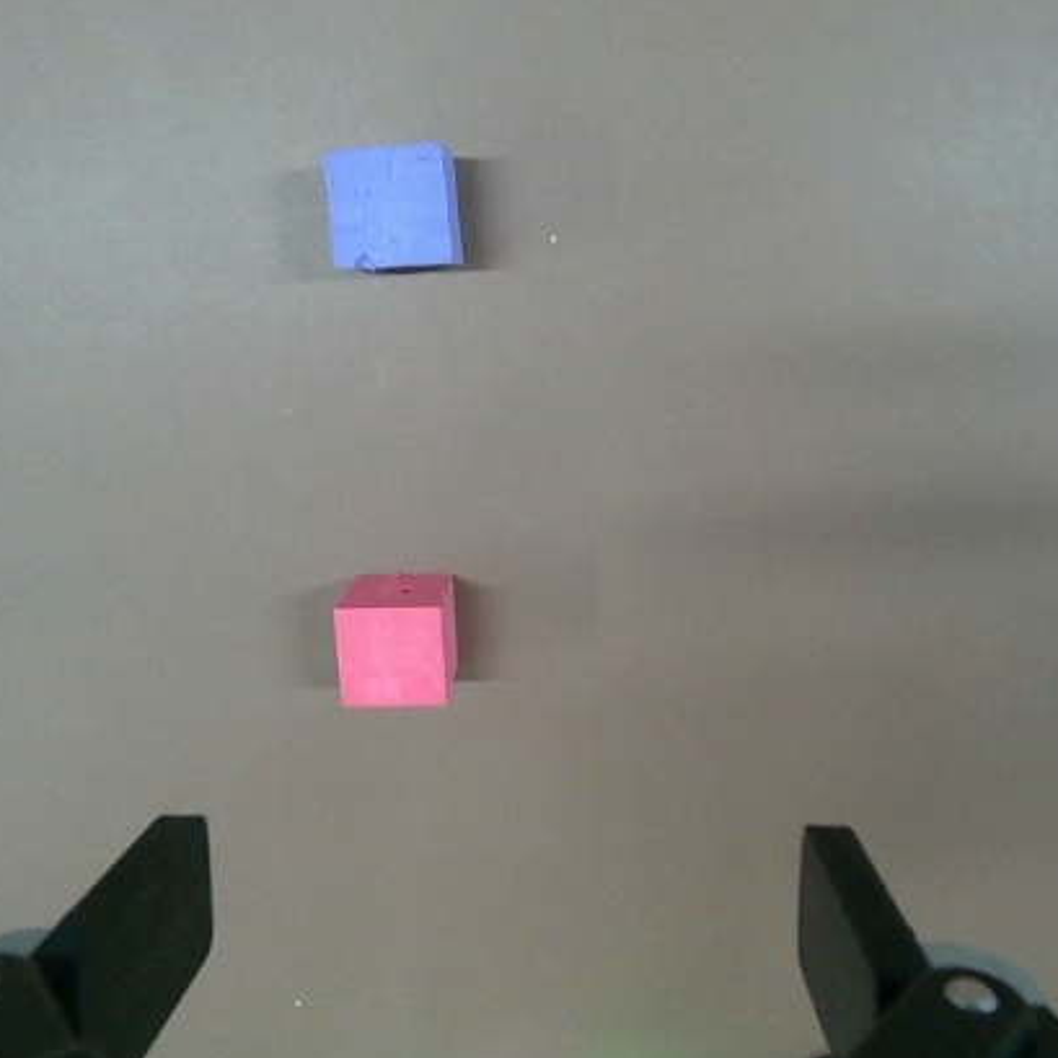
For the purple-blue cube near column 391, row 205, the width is 6.8 centimeters.
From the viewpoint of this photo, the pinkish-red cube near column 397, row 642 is 56.0 centimeters away.
